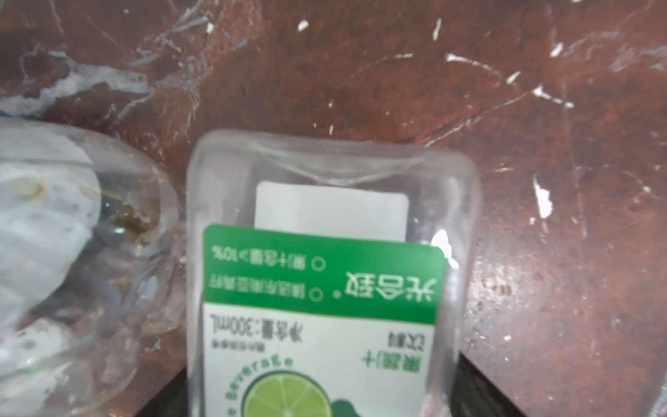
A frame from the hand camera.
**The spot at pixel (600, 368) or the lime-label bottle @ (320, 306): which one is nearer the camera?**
the lime-label bottle @ (320, 306)

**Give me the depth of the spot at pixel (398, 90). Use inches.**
about 3.6 in

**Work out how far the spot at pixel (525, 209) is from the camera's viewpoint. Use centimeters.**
about 9.6 cm

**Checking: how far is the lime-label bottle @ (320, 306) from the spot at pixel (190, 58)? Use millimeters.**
about 87 mm

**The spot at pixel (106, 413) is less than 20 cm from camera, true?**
yes

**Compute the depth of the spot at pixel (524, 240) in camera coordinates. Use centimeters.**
about 9.8 cm

